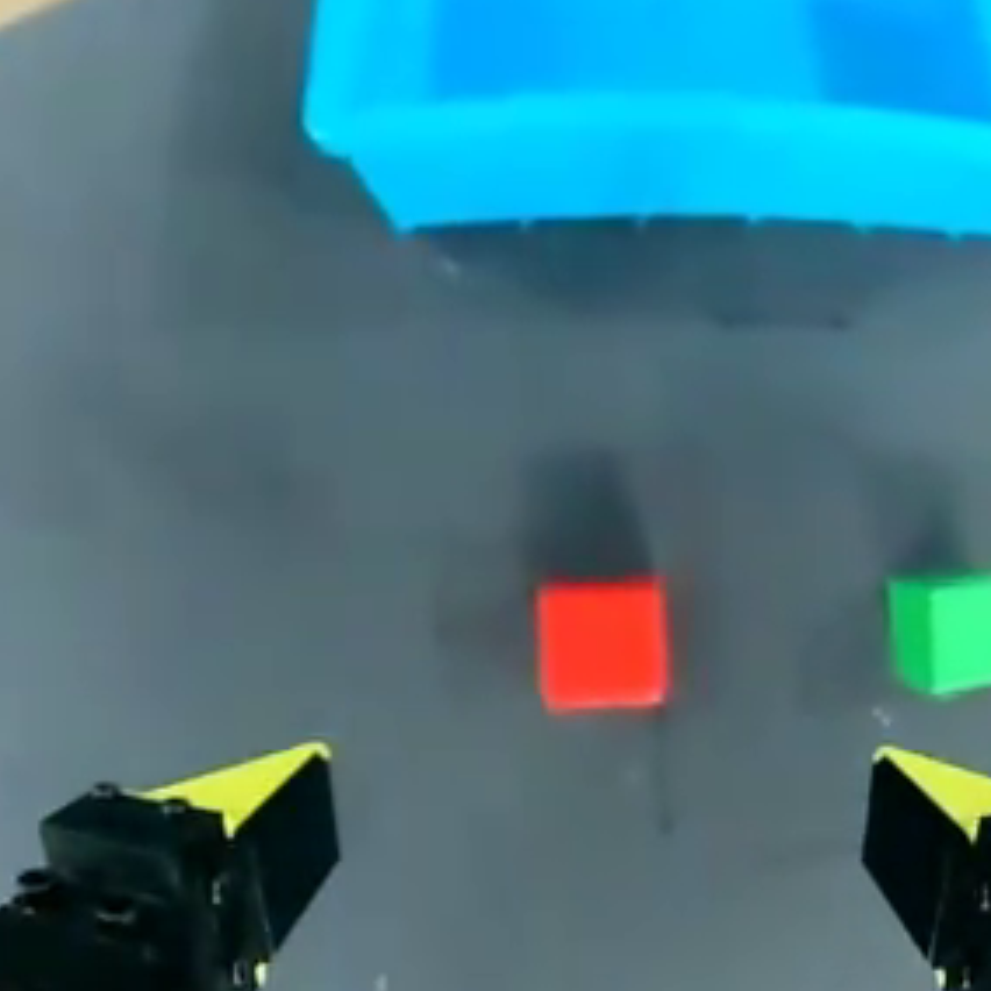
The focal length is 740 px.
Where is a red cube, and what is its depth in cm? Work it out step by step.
Position in the image: (605, 629)
Endpoints: (537, 648), (663, 642)
Size in the image = sqrt((663 - 537)**2 + (648 - 642)**2) = 126 px
Physical size ~ 3.1 cm
Depth = focal length * physical size / size in the image = 740 * 3.1 / 126 = 18.2 cm
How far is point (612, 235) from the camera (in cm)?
21.1
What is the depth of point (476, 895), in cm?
20.2
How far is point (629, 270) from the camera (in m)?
0.210
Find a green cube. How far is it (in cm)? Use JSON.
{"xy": [954, 626], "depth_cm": 17.9}
